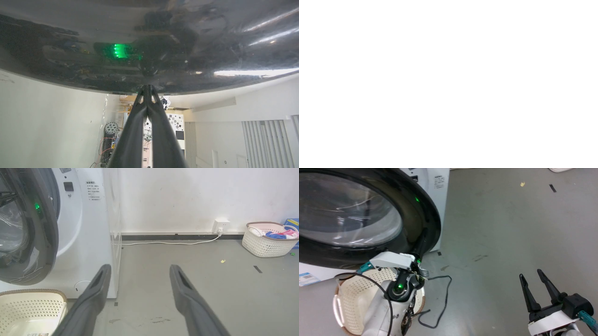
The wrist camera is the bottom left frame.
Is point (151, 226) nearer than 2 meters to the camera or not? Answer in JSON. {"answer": true}
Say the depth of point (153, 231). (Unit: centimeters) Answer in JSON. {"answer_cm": 107.7}
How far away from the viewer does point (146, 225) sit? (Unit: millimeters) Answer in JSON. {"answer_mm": 1041}
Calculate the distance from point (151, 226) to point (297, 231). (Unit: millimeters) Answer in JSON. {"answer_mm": 953}
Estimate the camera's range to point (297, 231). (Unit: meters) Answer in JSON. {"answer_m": 1.007}
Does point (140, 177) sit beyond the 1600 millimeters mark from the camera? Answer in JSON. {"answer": false}
